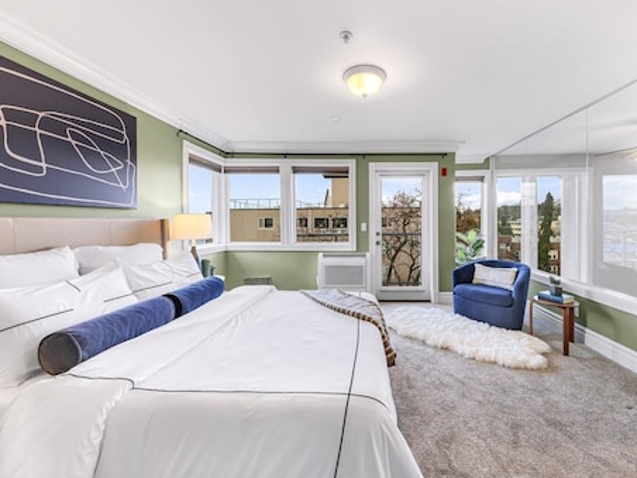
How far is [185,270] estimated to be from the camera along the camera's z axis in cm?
268

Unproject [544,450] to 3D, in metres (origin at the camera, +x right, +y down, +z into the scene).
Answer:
(1.23, 1.13, 1.58)

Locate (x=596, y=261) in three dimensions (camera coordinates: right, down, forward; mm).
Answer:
(3039, 246, 3016)

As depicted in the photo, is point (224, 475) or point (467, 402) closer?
point (224, 475)

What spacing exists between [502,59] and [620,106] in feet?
5.47

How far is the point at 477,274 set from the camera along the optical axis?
3819 mm

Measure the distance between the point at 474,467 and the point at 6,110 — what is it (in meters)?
3.30

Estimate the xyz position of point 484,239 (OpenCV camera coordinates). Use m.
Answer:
(2.98, -0.01, 5.20)

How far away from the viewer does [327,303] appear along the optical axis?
235 centimetres

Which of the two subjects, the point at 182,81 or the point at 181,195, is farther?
the point at 181,195

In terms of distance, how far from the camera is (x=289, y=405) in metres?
1.16

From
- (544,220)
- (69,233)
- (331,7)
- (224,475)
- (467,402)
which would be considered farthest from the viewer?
(544,220)

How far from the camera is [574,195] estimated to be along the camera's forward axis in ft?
11.2

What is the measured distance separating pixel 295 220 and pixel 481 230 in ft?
11.3

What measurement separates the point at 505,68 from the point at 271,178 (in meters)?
3.58

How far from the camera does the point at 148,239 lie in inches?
127

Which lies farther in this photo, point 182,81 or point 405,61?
point 182,81

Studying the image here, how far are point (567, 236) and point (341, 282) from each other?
305 centimetres

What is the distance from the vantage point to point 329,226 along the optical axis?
16.3 ft

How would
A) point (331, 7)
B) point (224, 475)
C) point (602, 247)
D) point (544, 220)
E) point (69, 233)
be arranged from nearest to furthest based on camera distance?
1. point (224, 475)
2. point (331, 7)
3. point (69, 233)
4. point (602, 247)
5. point (544, 220)

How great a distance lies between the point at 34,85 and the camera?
2.28 m

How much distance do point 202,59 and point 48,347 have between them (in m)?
2.00

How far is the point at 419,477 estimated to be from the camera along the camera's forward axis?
1076 millimetres
